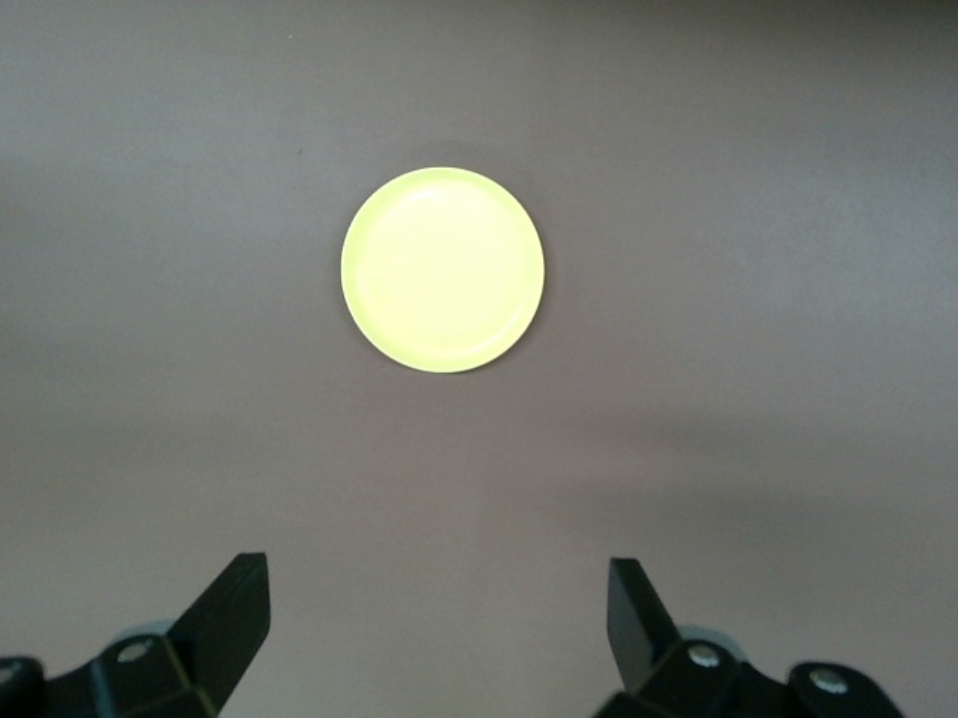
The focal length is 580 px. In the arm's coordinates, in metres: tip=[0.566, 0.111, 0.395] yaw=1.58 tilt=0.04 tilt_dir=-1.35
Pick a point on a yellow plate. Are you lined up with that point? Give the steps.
Yellow plate: at (443, 265)
Going straight down, the gripper lands at: (483, 373)
Error right in the image: about -0.035 m
Error up in the image: about 0.101 m
Image right, in the arm's axes = (cos(yaw), sin(yaw)) = (cos(1.58), sin(1.58)) = (-0.009, 1.000)
Image up, in the arm's axes = (-sin(yaw), cos(yaw)) = (-1.000, -0.009)
Move = error right * image right + error up * image up = -0.035 * (-0.009, 1.000) + 0.101 * (-1.000, -0.009) = (-0.101, -0.036) m
Target = tip + move = (0.566, 0.111) + (-0.101, -0.036) = (0.465, 0.075) m
Length of the move = sqrt((-0.101)^2 + (-0.036)^2) = 0.107 m
Lined up (within 0.02 m)? 0.107 >= 0.02, so no
